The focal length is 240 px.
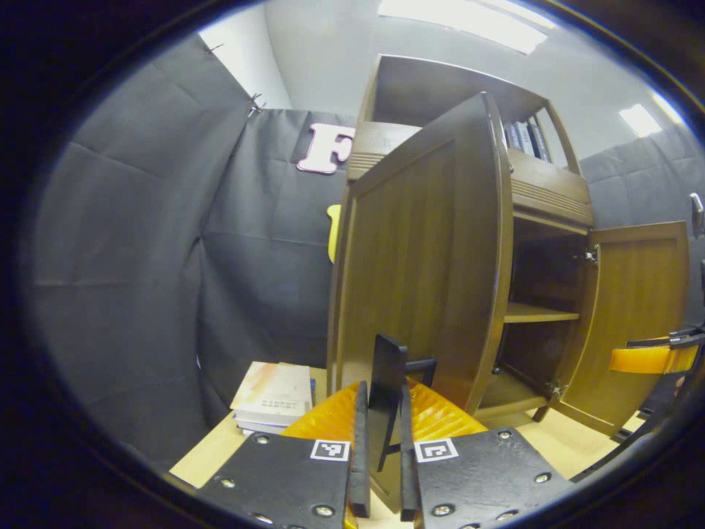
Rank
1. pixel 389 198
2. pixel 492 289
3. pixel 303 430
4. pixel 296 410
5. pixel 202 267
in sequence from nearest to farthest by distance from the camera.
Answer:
pixel 303 430 < pixel 492 289 < pixel 389 198 < pixel 296 410 < pixel 202 267

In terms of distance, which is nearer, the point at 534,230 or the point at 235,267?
the point at 534,230

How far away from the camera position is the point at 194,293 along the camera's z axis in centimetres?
75.0

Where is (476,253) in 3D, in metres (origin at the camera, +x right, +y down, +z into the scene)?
(0.070, -0.007, 0.120)

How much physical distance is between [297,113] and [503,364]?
1.603m

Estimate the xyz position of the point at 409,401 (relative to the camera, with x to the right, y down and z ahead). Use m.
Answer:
(0.026, 0.076, 0.094)

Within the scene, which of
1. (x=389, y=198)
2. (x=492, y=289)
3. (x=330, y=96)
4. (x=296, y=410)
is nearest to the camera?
(x=492, y=289)

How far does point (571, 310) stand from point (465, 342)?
54.7 centimetres

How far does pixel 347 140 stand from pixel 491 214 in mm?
1073

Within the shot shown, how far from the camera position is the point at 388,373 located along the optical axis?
4.26 inches

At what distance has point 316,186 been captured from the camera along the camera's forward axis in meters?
0.923

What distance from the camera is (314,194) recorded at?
91.7cm

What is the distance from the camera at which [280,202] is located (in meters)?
0.902

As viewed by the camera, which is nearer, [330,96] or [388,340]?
[388,340]

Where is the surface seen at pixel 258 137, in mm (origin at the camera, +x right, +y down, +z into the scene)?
(-484, -709, 939)

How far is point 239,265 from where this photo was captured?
85.8 cm

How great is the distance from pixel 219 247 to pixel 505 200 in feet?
3.193

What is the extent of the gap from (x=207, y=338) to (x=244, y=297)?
275 mm

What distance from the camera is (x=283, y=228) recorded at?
2.914 feet

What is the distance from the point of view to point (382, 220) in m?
0.259

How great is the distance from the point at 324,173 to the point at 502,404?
110.8 cm

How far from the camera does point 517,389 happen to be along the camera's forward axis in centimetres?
45.1

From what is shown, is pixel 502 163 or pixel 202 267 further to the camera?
pixel 202 267
